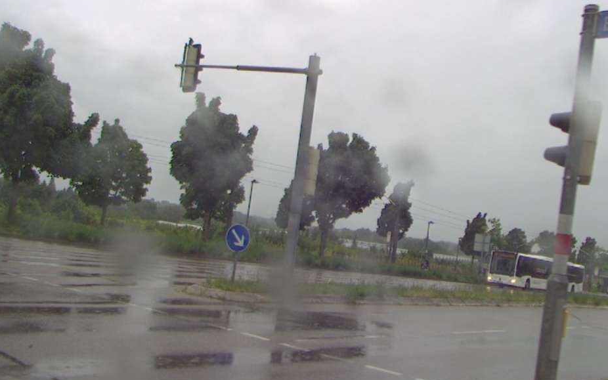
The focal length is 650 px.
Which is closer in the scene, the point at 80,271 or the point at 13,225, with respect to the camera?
the point at 80,271

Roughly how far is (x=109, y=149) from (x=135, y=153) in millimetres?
2041

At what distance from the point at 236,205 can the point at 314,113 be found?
4260 centimetres

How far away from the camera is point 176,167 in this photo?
3853cm

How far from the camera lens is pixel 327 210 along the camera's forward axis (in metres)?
45.6

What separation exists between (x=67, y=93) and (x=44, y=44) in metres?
2.52

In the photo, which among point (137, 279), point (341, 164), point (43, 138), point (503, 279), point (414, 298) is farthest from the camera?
point (503, 279)

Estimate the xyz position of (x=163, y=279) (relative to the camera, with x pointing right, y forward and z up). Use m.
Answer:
(-3.52, 16.39, -2.19)

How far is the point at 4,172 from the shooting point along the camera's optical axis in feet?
110

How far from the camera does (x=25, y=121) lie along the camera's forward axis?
102ft

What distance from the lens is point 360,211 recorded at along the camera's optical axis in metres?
47.1

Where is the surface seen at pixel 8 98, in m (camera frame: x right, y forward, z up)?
(-13.50, 30.79, 4.01)

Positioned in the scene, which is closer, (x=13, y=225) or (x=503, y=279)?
(x=13, y=225)

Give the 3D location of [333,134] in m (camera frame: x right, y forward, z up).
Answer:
(2.14, 46.48, 3.77)

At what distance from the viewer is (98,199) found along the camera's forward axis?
170ft

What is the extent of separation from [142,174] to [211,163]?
1605 cm

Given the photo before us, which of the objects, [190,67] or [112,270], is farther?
[190,67]

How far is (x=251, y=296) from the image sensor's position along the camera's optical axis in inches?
541

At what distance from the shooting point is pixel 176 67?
19.1 metres

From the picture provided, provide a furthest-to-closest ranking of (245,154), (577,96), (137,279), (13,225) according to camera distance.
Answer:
(245,154), (13,225), (137,279), (577,96)

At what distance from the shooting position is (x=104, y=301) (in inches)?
434

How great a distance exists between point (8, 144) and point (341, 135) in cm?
2227

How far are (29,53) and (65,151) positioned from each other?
531 cm
